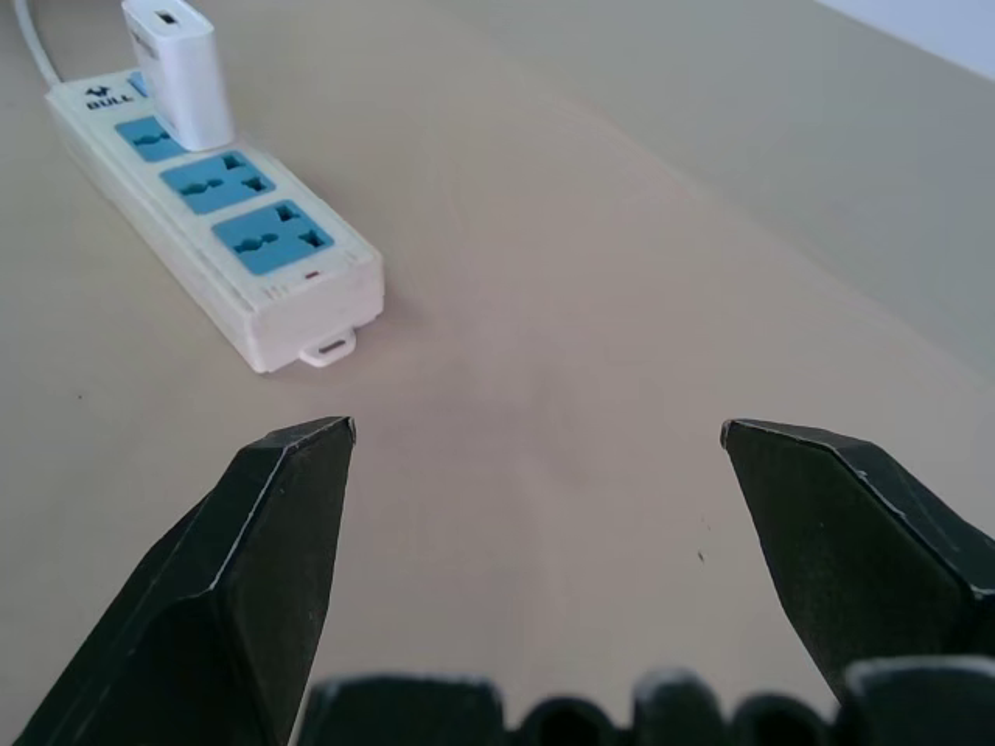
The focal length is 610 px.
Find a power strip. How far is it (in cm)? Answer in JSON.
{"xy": [288, 280], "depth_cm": 20.9}
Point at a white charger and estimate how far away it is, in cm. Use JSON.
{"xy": [171, 34], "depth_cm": 21.8}
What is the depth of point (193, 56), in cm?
22.4
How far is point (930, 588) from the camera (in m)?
0.061
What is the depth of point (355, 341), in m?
0.236
